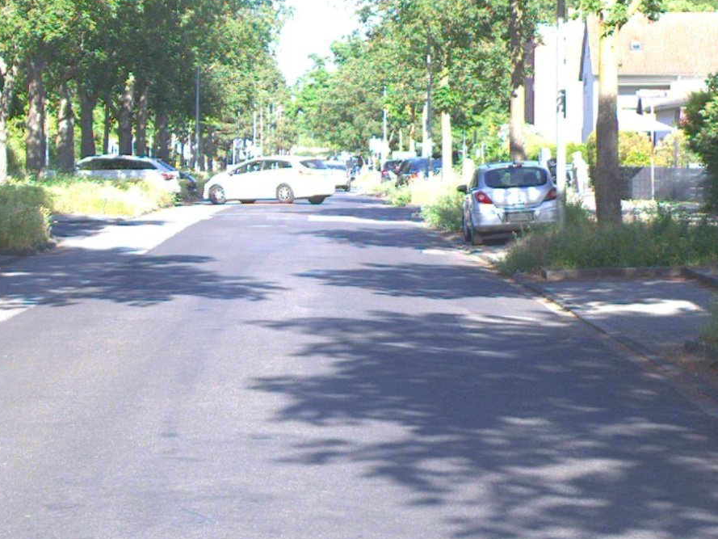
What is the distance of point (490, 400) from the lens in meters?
17.9

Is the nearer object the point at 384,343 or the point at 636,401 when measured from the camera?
the point at 636,401

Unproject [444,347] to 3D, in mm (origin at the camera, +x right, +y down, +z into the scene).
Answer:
(722, 645, 23311)

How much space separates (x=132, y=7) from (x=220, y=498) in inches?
2400

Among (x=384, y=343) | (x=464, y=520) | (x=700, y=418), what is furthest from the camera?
(x=384, y=343)

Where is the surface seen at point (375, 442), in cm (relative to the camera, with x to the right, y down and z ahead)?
(9, 94, 1516)

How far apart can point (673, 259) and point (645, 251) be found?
589mm

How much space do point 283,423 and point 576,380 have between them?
15.4 ft

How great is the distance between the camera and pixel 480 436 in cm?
1557

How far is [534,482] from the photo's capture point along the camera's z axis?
44.3 ft

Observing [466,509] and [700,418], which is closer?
[466,509]

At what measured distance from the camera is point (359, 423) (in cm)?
1621

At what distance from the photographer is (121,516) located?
1188 cm

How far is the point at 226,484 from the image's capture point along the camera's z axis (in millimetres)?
12920

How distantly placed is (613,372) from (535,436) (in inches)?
201

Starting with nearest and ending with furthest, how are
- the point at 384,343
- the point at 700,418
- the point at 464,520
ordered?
the point at 464,520 → the point at 700,418 → the point at 384,343

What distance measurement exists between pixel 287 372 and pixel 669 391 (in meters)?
2.74

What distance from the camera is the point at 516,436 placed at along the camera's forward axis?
1570 cm

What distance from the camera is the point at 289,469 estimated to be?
542 inches

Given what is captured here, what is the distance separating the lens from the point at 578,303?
31151 millimetres

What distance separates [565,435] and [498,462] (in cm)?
167

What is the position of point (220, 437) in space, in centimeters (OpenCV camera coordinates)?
(-75, 91, 1508)
